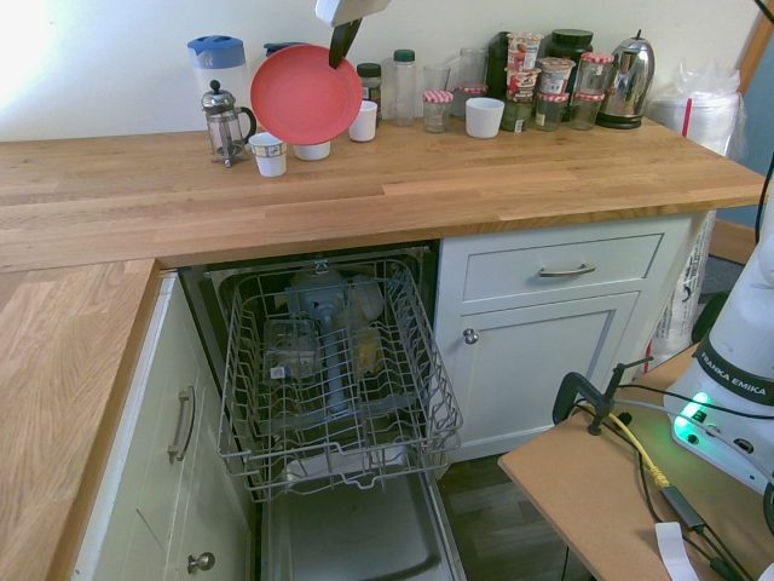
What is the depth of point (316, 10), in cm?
72.7
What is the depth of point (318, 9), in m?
0.72
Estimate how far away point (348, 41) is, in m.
0.84
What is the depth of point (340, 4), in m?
0.71
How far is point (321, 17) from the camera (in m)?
0.73
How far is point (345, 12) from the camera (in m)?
0.74
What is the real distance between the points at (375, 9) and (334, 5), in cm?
14.3
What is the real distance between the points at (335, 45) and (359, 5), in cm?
8.8
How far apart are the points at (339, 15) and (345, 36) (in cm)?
8.5
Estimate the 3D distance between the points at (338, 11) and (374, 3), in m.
0.12
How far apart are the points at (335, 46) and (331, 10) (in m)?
0.12
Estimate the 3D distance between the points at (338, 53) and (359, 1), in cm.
10.4
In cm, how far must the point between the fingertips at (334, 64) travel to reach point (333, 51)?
2.8
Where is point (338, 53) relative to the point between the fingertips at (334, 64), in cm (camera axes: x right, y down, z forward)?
1.0, -0.6, -2.8
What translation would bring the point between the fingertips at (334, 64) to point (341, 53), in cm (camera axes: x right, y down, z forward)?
1.6, -0.6, -2.9
